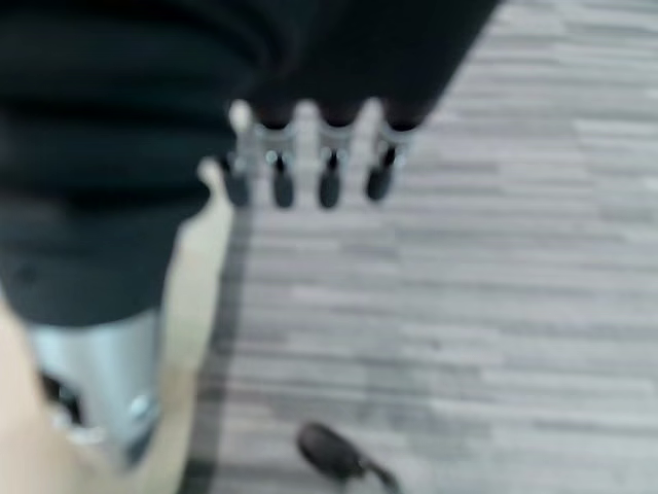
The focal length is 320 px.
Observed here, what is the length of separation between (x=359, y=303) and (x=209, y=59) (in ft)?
2.018

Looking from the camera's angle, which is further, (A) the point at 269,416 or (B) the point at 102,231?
(A) the point at 269,416

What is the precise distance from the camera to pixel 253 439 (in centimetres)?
56.5

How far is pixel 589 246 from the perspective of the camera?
685 mm

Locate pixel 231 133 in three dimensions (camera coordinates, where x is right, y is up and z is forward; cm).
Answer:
(-2.0, 3.2, 8.1)

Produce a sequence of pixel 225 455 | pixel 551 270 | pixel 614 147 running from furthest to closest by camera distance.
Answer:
pixel 614 147 → pixel 551 270 → pixel 225 455

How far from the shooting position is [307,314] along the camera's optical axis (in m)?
0.650

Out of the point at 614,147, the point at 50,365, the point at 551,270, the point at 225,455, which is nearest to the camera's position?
the point at 50,365

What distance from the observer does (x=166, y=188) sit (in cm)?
7.7

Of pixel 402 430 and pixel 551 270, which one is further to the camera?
pixel 551 270

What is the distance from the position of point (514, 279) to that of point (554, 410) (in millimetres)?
243

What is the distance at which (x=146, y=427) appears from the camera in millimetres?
150

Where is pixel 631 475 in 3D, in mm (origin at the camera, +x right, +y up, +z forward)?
(522, -349, 517)

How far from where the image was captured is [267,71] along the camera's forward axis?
0.078 m

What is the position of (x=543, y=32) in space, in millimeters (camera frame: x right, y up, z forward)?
(693, 694, 972)

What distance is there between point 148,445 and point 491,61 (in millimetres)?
1170

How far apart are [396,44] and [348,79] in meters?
0.015

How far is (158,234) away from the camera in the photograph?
0.085 metres

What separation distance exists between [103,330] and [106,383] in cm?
2.8

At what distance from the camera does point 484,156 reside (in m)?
0.789

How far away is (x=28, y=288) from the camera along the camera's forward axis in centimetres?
8.3

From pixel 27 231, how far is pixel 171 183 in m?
0.033

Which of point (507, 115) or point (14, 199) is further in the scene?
point (507, 115)
